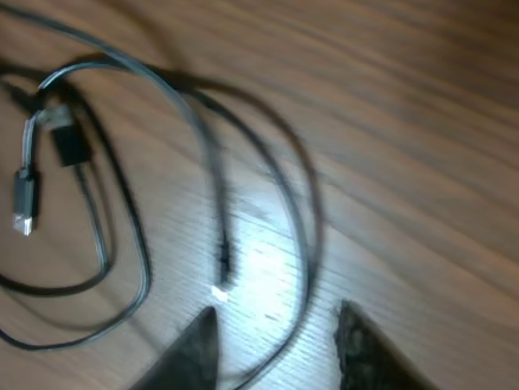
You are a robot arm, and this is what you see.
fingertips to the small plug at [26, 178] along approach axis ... 14.4 cm
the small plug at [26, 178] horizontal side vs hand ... left
